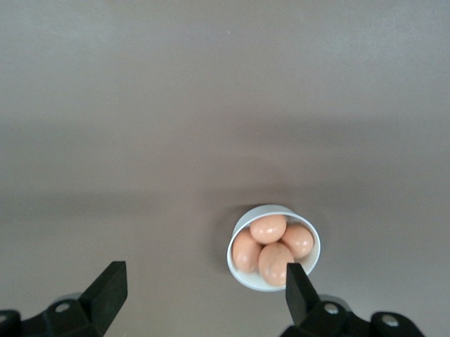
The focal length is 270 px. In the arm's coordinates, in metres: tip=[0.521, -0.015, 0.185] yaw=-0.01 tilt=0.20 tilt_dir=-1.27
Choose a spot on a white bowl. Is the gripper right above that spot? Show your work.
White bowl: pixel (252, 281)
Going straight down, the gripper lands at: (207, 171)
Error right in the image ≈ 0.053 m
Error up in the image ≈ -0.142 m
Image right, in the arm's axes = (cos(yaw), sin(yaw)) = (cos(-0.01), sin(-0.01)) = (1.000, -0.010)
Image up, in the arm's axes = (-sin(yaw), cos(yaw)) = (0.010, 1.000)
Move = error right × image right + error up × image up = 0.053 × (1.000, -0.010) + (-0.142) × (0.010, 1.000) = (0.052, -0.143) m
Goal = tip + move = (0.521, -0.015) + (0.052, -0.143) = (0.573, -0.158) m
Distance to move = √(0.052² + (-0.143)²) = 0.152 m
Lined up (within 0.02 m)? 0.152 ≥ 0.02, so no
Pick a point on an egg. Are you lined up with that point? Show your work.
Egg: pixel (275, 255)
Going straight down, the gripper lands at: (207, 171)
Error right in the image ≈ 0.080 m
Error up in the image ≈ -0.096 m
Image right, in the arm's axes = (cos(yaw), sin(yaw)) = (cos(-0.01), sin(-0.01)) = (1.000, -0.010)
Image up, in the arm's axes = (-sin(yaw), cos(yaw)) = (0.010, 1.000)
Move = error right × image right + error up × image up = 0.080 × (1.000, -0.010) + (-0.096) × (0.010, 1.000) = (0.079, -0.097) m
Goal = tip + move = (0.521, -0.015) + (0.079, -0.097) = (0.600, -0.112) m
Distance to move = √(0.079² + (-0.097)²) = 0.125 m
Lined up (within 0.02 m)? 0.125 ≥ 0.02, so no
